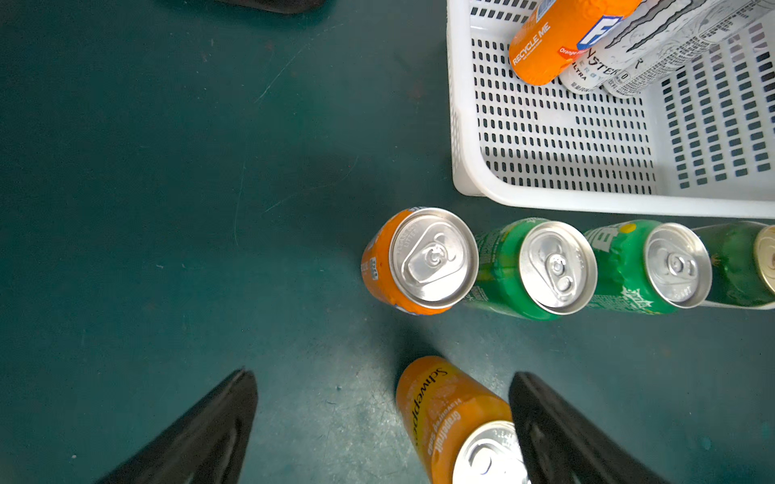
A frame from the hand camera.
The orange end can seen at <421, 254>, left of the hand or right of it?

right

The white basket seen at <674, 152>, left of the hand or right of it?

right

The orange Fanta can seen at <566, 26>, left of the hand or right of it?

right

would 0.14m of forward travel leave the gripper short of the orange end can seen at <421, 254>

no

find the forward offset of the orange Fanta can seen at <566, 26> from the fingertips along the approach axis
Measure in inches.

~9.4in

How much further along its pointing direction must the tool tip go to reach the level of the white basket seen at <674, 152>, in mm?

~264mm

